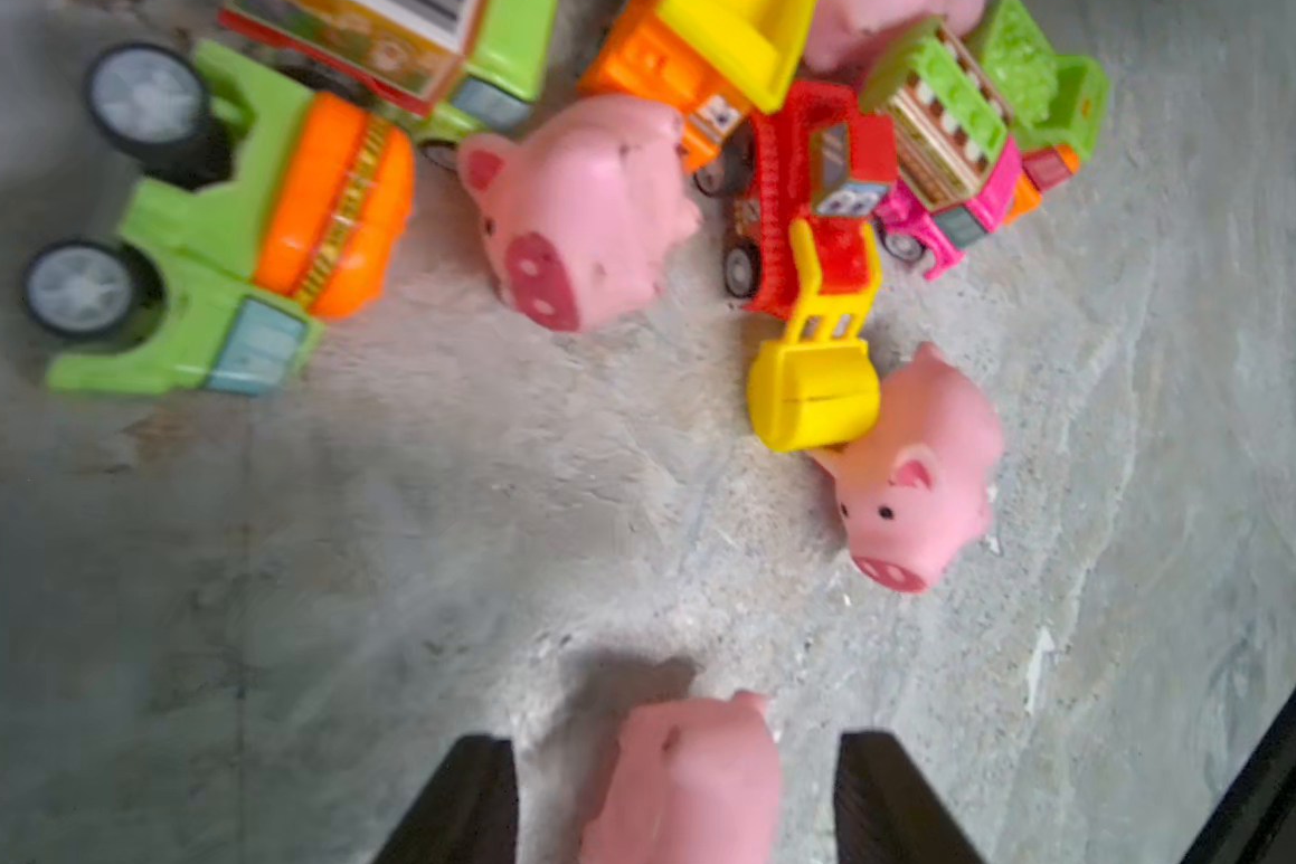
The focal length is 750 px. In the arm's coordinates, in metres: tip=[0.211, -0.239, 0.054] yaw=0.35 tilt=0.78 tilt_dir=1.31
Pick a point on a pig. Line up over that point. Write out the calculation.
Pig: pixel (679, 836)
Where the gripper would land: (541, 677)
Gap right in the picture ≈ 0.015 m
Gap up in the picture ≈ -0.019 m
Picture right, in the arm's axes = (cos(yaw), sin(yaw)) = (cos(0.35), sin(0.35)) = (0.939, 0.343)
Picture up, in the arm's axes = (-sin(yaw), cos(yaw)) = (-0.343, 0.939)
Move = gap right × picture right + gap up × picture up = 0.015 × (0.939, 0.343) + (-0.019) × (-0.343, 0.939) = (0.021, -0.013) m
New position = tip + move = (0.211, -0.239) + (0.021, -0.013) = (0.232, -0.252) m
Length of the move = √(0.021² + (-0.013)²) = 0.025 m
Lined up before the move (within 0.02 m)? 0.025 ≥ 0.02, so no
